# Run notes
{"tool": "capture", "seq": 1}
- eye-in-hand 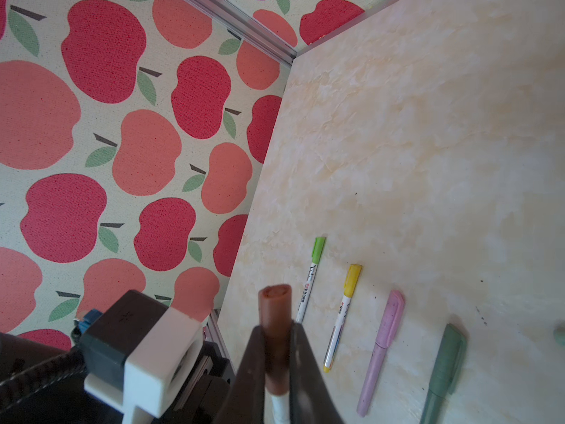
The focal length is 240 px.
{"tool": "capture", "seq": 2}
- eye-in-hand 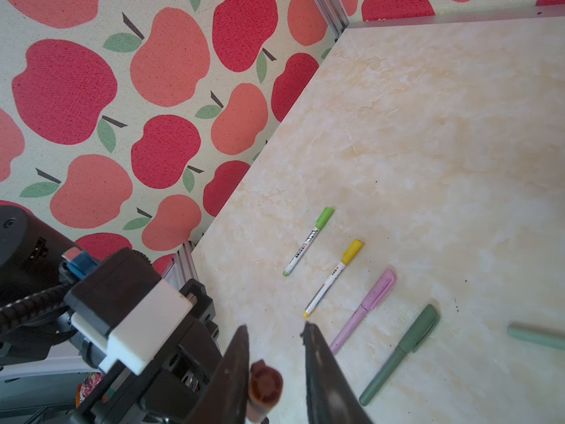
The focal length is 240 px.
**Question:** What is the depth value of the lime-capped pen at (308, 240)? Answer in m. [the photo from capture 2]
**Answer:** ~0.424 meters

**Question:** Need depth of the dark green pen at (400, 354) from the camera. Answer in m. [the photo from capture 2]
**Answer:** ~0.283 meters

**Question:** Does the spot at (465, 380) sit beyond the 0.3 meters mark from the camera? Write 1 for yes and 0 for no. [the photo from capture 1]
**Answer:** 0

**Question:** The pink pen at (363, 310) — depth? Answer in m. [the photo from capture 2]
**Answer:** ~0.324 meters

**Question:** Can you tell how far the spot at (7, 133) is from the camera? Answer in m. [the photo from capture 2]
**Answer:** ~0.421 meters

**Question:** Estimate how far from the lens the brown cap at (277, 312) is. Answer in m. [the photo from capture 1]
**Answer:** ~0.086 meters

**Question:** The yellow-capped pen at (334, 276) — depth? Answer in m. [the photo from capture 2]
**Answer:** ~0.370 meters

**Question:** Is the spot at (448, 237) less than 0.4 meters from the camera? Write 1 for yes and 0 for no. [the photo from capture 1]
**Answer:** 1

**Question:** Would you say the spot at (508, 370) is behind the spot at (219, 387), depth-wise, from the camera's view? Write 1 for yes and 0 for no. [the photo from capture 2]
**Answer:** 1

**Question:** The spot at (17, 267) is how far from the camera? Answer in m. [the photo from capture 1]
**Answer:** ~0.476 meters

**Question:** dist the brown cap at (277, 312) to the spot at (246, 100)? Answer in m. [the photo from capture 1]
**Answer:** ~0.648 meters

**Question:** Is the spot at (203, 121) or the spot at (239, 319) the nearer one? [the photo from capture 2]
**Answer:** The spot at (239, 319)

